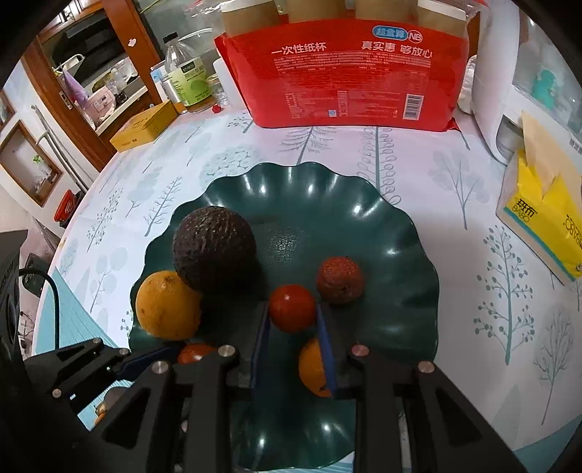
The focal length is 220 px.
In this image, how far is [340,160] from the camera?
0.220 meters

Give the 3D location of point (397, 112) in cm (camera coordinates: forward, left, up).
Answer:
(21.0, -12.7, 16.6)

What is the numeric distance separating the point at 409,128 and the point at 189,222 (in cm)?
27.7

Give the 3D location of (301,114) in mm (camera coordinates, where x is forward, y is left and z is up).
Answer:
(241, -11, 170)

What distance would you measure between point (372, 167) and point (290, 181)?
0.090m

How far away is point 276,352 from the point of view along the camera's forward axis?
141mm

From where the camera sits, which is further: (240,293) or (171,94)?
(171,94)

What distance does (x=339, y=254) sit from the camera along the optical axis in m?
0.164

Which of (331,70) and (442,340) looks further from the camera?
(331,70)

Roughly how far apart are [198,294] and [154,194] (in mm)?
204

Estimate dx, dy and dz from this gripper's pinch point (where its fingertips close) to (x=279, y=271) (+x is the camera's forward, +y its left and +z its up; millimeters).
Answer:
(38, 10, 20)

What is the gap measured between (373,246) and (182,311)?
142 mm

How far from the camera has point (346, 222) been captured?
0.562 ft

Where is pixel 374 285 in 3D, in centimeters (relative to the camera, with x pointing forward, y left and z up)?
(14.6, -5.7, -2.5)

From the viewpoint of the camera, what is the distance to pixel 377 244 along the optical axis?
0.155 metres

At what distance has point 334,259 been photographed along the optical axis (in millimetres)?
137

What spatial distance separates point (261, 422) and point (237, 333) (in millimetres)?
69

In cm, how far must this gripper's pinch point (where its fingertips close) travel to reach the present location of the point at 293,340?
2.7

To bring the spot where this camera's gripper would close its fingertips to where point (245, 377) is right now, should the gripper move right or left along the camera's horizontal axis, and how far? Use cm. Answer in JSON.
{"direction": "left", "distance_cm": 1.8}

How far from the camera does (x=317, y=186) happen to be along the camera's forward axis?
18.2 centimetres

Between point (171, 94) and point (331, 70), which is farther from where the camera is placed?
point (171, 94)

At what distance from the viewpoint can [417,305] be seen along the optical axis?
0.404 ft

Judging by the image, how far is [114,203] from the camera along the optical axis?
11.45 inches

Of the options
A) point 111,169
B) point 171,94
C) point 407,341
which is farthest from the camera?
point 111,169

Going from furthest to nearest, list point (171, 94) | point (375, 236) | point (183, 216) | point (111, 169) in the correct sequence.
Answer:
point (111, 169), point (171, 94), point (183, 216), point (375, 236)

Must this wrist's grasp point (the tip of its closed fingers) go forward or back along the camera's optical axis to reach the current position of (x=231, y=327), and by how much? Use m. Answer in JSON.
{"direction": "forward", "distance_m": 0.026}

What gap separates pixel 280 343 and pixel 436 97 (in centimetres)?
29.9
